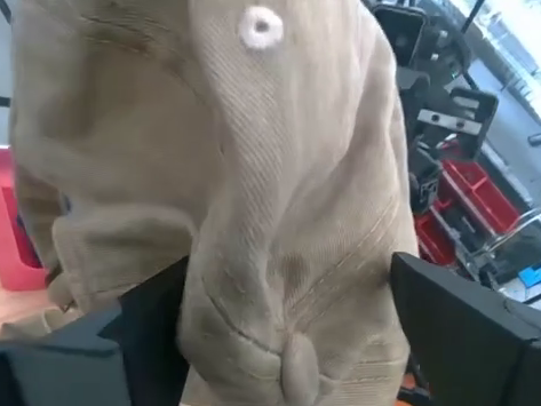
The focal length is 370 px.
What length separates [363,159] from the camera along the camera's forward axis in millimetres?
98

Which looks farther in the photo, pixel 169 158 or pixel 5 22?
pixel 5 22

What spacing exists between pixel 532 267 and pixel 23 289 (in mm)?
4626

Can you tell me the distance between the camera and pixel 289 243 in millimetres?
91

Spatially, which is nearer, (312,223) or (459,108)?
(312,223)

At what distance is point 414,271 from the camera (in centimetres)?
9.1

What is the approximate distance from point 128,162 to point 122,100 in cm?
1.6

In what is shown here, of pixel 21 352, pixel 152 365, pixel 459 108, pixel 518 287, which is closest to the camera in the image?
pixel 21 352

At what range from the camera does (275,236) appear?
0.083 m

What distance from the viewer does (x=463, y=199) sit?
4.253 meters

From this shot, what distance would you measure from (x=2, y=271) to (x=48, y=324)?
12.1 cm

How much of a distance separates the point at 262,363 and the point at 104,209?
6.1 cm

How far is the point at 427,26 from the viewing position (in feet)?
1.010

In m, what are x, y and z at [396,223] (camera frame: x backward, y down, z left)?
(-0.104, 0.006, -0.035)

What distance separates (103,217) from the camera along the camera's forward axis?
0.104 metres

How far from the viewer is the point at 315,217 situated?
94mm

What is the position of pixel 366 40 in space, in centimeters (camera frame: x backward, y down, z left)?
(-9.4, -4.1, -2.4)

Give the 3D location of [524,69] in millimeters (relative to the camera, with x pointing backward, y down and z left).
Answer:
(-3921, -1417, -2691)

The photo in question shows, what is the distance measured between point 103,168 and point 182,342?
0.053m

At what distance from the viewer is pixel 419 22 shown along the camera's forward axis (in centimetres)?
30.1

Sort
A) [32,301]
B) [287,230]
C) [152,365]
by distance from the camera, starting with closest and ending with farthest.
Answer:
[152,365], [287,230], [32,301]

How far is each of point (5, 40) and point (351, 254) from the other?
275.2 cm

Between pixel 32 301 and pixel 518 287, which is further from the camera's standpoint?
pixel 518 287
